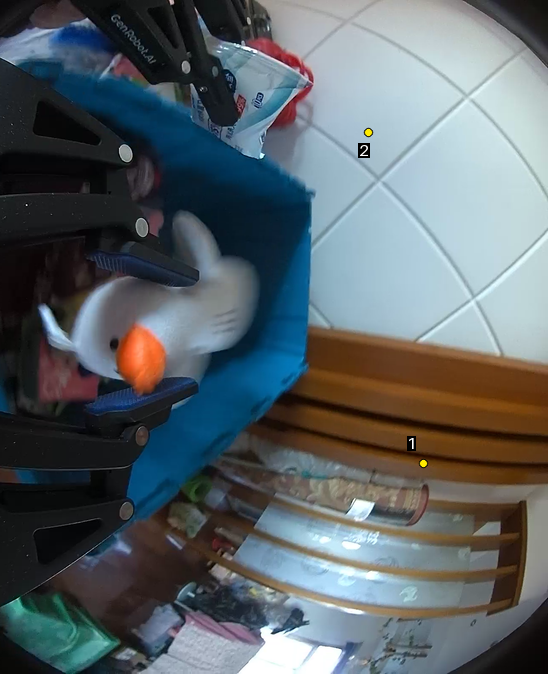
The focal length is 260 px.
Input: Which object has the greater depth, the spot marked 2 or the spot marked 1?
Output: The spot marked 1.
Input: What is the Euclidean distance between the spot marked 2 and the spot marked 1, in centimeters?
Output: 100.9cm.
